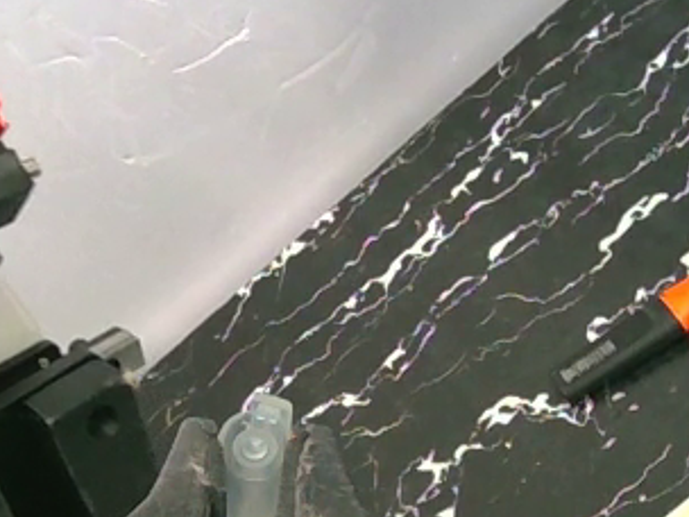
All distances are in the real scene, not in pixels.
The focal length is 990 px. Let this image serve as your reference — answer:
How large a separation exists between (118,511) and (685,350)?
0.39m

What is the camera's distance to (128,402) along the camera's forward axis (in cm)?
22.3

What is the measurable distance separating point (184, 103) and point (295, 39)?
0.09m

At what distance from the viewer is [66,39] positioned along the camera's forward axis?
635mm

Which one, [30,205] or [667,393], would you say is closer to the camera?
[667,393]

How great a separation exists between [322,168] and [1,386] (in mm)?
546

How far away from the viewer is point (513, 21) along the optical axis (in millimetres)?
771

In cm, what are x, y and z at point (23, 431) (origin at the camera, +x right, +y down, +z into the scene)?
(-7.3, 4.0, 21.9)

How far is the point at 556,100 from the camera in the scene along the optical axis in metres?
0.70

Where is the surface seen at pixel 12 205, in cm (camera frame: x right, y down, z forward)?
(-7.0, -1.1, 20.7)

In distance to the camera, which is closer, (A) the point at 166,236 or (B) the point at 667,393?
(B) the point at 667,393

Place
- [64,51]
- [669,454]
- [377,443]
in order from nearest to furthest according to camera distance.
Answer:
[669,454] < [377,443] < [64,51]

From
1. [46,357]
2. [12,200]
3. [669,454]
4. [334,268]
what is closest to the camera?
[12,200]

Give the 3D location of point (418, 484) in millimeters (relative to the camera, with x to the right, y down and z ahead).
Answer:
(42, 129, 556)

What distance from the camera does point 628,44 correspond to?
0.70 m

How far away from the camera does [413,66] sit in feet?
2.52

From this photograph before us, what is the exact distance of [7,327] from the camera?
229mm

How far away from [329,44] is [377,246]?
15.2 cm

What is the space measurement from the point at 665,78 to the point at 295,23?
25.4 cm

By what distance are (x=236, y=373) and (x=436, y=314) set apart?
0.498 feet

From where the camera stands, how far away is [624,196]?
0.62m

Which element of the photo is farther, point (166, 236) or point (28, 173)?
point (166, 236)

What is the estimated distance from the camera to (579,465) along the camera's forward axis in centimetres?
51.6
